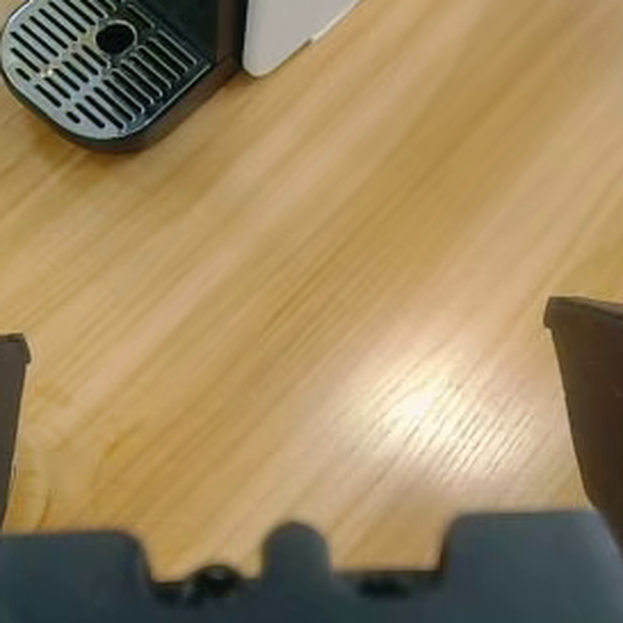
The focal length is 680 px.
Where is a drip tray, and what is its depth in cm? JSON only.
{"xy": [85, 55], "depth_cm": 31.4}
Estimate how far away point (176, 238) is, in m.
0.33
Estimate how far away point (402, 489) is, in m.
0.32
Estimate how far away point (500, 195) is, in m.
0.36
